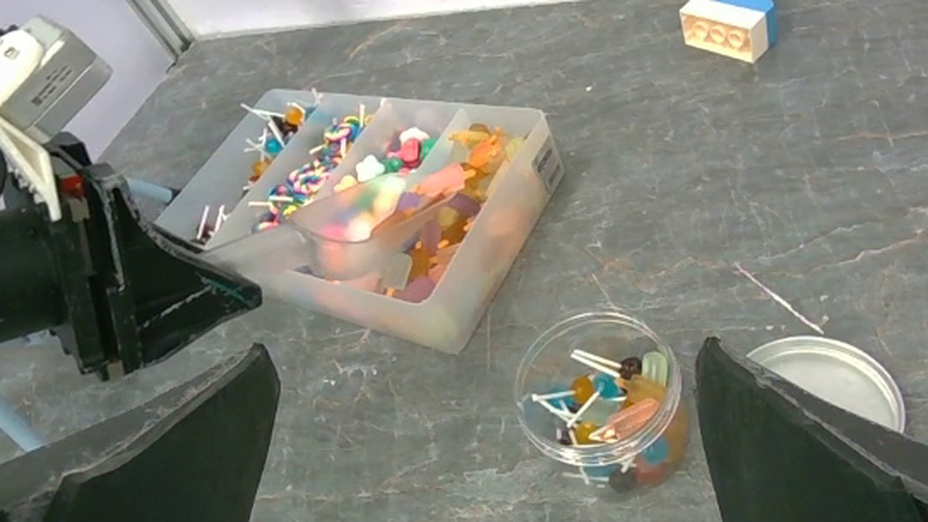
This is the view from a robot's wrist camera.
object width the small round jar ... 8.6 cm.
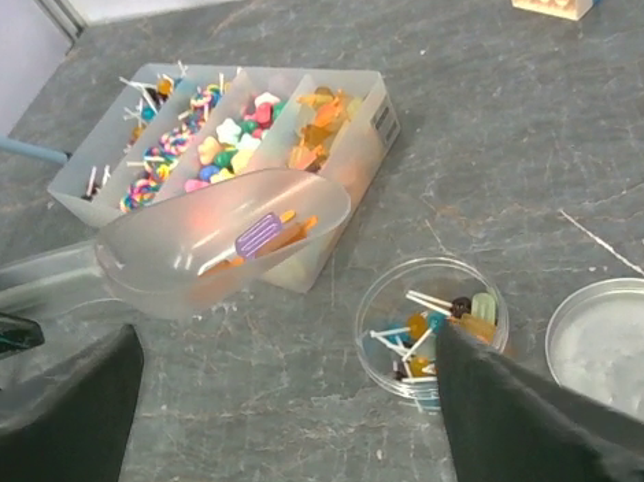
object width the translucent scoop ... 5.1 cm.
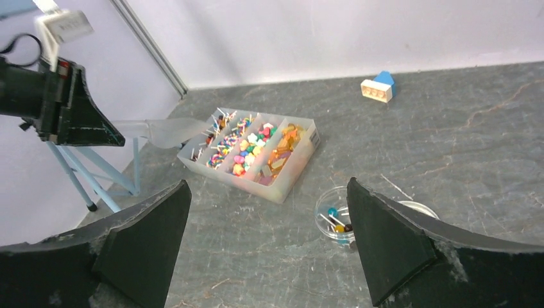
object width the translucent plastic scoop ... 4.6 cm.
